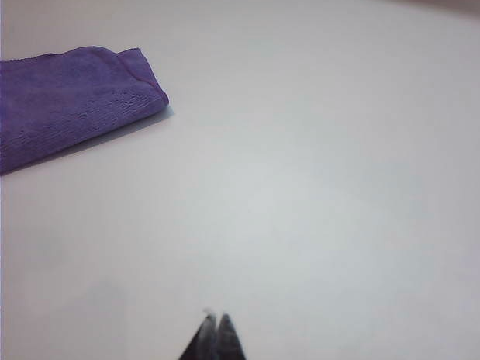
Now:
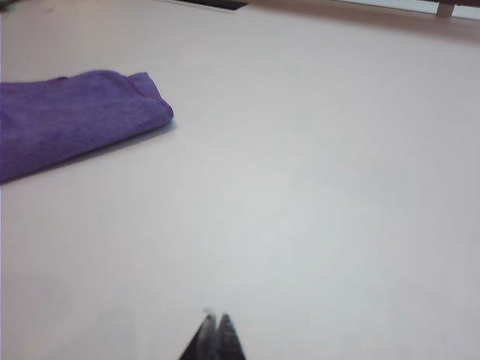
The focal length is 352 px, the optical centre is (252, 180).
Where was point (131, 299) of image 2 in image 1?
[130, 307]
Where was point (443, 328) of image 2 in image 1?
[437, 339]
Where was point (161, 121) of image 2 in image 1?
[156, 109]
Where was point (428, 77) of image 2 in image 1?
[434, 61]
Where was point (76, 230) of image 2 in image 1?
[72, 231]
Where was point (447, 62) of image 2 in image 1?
[454, 43]
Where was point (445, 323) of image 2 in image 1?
[439, 334]
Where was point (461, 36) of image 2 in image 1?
[469, 12]
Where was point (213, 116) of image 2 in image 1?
[210, 102]
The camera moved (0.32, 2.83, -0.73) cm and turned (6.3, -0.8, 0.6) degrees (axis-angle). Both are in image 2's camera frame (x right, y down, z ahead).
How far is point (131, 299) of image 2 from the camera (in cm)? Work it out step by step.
Same point in image 1: (130, 307)
Lens distortion: small
Without the rotation = (130, 307) rotated by (-6.3, 0.8, -0.6) degrees = (131, 353)
Shift in y = 353 - 299 = 54 px
Pixels from centre = 353 - 180 = 173 px
Depth = (focal length · move down - pixels from centre · move ahead) / shift = (352 · 2.83 - 173 · (-0.73)) / 54 = (996.16 - (-126.29)) / 54 = 1122.45 / 54 = 20.8 cm
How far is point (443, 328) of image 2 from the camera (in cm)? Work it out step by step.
Same point in image 1: (437, 339)
Lens distortion: small
Without the rotation = (437, 339) rotated by (-6.3, 0.8, -0.6) degrees = (456, 388)
Shift in y = 388 - 328 = 60 px
Pixels from centre = 388 - 180 = 208 px
Depth = (focal length · move down - pixels from centre · move ahead) / shift = (352 · 2.83 - 208 · (-0.73)) / 60 = (996.16 - (-151.84)) / 60 = 1148 / 60 = 19.1 cm
